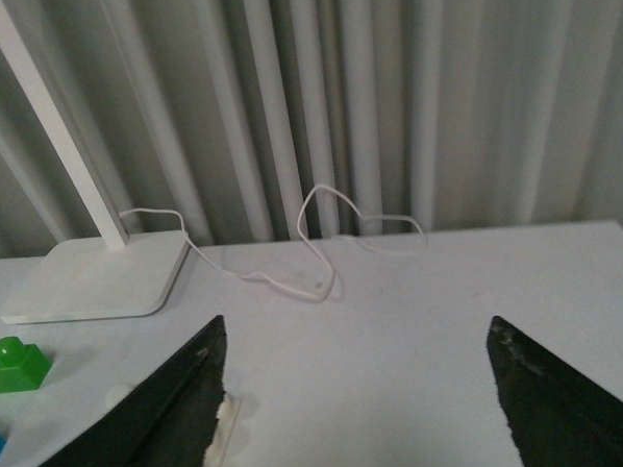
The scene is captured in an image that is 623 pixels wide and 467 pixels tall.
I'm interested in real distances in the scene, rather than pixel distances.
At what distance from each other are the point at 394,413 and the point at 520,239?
0.307m

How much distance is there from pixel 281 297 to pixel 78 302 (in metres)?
0.258

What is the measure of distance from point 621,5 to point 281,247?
494 millimetres

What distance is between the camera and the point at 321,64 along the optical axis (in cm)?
48.1

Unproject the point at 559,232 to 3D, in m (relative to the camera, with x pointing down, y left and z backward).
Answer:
(-0.001, -0.327, -0.539)

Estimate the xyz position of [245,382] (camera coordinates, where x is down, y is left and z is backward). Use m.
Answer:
(0.146, 0.065, -0.408)

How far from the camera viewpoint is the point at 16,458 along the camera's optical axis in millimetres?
373

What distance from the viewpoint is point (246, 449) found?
0.352m

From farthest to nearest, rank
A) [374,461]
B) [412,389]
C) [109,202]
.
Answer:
[109,202]
[412,389]
[374,461]

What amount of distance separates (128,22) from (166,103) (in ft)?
0.322

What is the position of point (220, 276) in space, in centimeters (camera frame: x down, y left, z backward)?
(5.7, 12.1, -55.0)

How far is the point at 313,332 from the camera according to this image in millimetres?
451

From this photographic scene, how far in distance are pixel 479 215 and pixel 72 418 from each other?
0.573 meters

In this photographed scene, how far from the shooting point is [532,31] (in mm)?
456

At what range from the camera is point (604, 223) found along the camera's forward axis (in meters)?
0.543

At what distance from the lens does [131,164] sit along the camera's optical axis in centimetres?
60.9

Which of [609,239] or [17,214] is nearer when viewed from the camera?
[609,239]

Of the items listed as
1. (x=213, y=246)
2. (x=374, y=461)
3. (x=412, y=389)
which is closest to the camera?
(x=374, y=461)

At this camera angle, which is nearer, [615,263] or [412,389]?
[412,389]

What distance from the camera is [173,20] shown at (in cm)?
49.0

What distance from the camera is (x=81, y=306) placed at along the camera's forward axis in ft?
1.686

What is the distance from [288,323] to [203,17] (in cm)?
35.5
